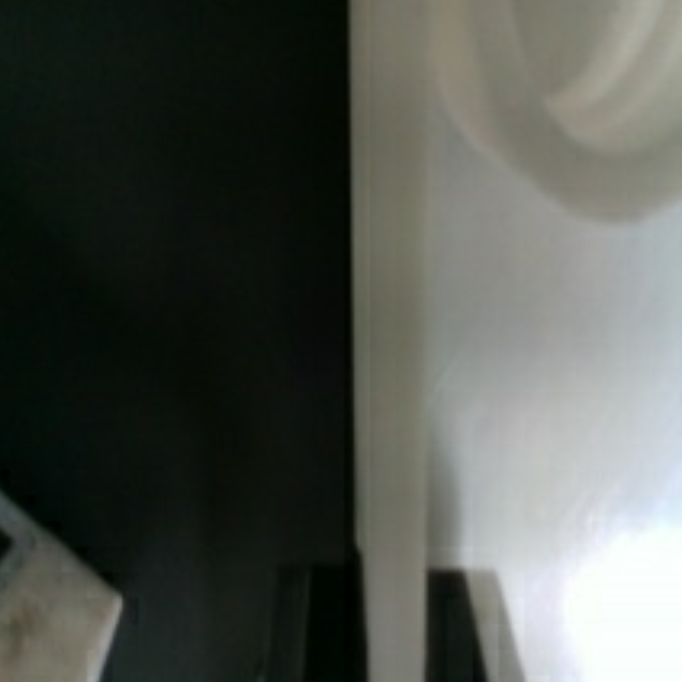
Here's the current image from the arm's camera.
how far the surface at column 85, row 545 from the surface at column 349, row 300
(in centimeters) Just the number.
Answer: 6.1
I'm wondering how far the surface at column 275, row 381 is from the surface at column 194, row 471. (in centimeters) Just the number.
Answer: 2.0
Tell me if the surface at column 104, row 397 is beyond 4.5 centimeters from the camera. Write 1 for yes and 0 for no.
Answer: 1
